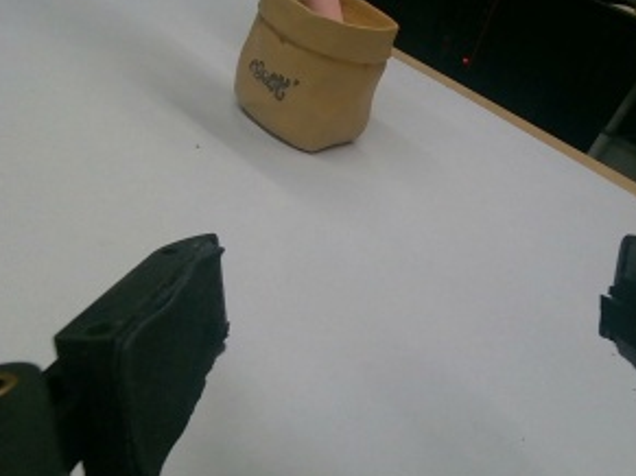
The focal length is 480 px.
The camera's distance to the small tan sack-shaped pot at (313, 57) comes out to 248 mm.
Width-wise, the small tan sack-shaped pot at (313, 57) comes in at 77 mm.
